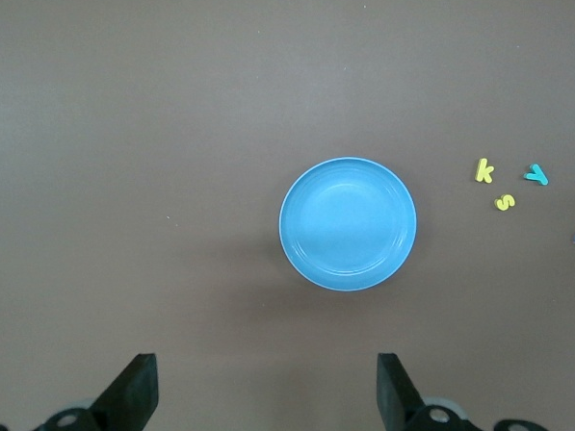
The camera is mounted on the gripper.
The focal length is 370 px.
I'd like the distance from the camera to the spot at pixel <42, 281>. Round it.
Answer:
roughly 0.61 meters
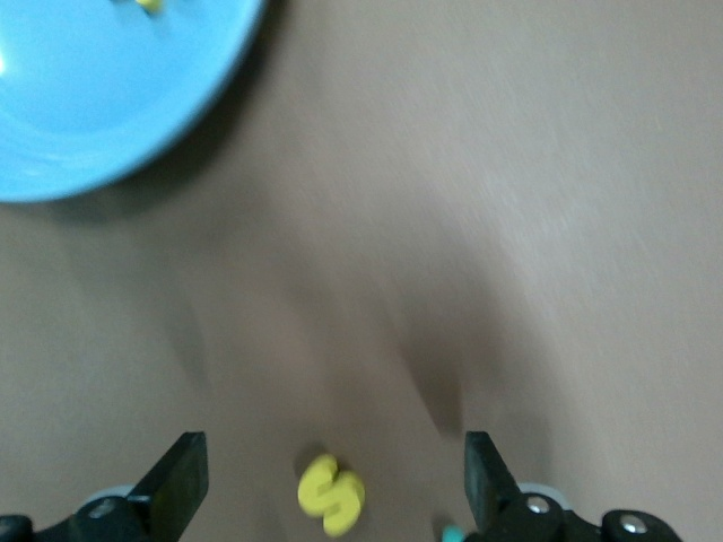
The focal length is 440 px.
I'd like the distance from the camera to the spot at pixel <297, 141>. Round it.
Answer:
roughly 0.16 meters
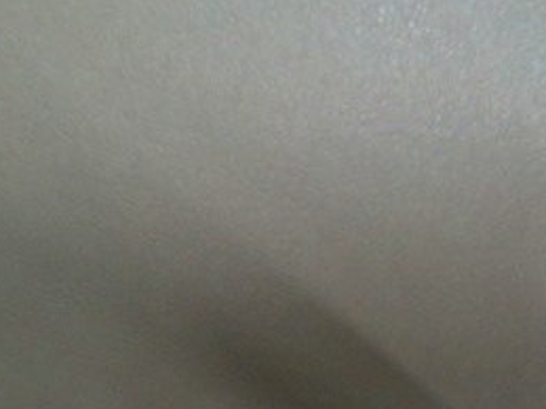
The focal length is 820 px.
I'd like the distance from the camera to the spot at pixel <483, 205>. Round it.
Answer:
roughly 0.14 meters
